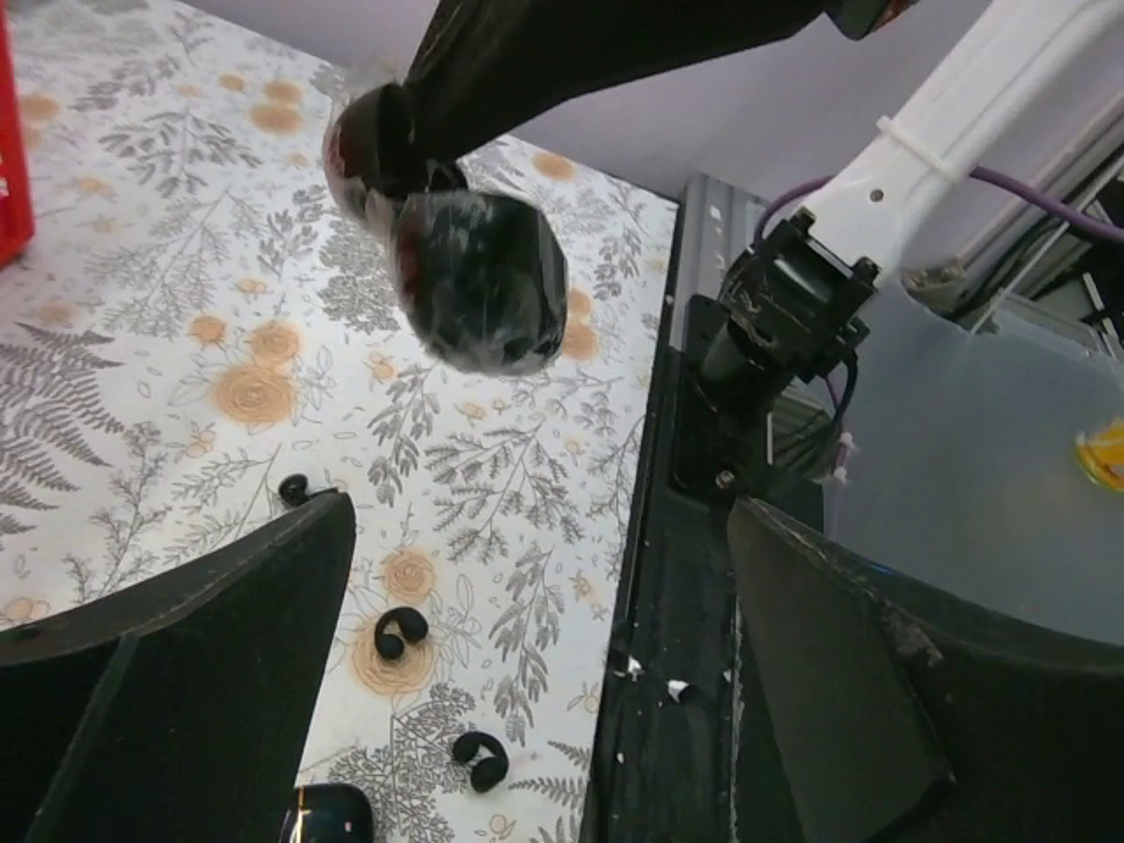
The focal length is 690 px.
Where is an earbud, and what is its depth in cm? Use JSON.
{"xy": [411, 624], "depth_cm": 33.8}
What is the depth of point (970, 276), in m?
0.682
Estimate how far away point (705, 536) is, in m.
0.439
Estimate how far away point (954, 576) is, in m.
0.486
